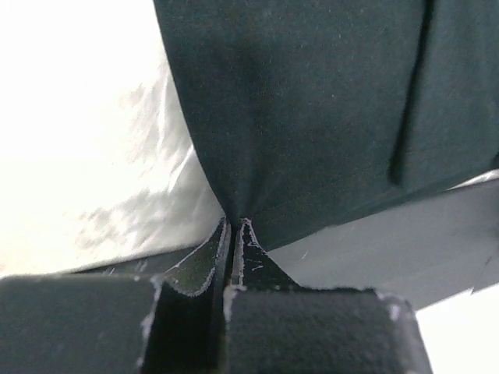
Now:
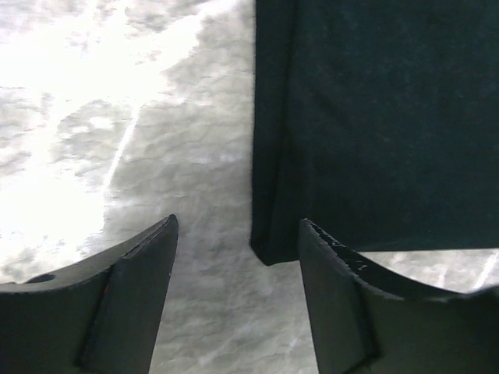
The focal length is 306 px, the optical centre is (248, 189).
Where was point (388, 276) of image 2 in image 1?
on the gripper
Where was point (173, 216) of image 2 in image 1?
moved
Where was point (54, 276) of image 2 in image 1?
on the gripper
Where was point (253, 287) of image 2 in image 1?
out of view
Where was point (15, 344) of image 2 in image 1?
on the gripper
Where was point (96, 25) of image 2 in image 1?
out of view
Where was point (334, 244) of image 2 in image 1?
on the gripper
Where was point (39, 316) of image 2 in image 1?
on the gripper
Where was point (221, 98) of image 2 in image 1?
out of view
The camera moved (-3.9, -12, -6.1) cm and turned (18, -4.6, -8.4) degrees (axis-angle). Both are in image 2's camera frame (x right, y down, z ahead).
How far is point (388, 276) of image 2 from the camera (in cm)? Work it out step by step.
Match in image 1: it moves with the camera, so can't triangulate
Depth ≈ 8.0 cm
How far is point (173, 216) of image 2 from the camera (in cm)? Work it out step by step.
Match in image 1: it moved, so can't triangulate
Depth ≈ 14.7 cm
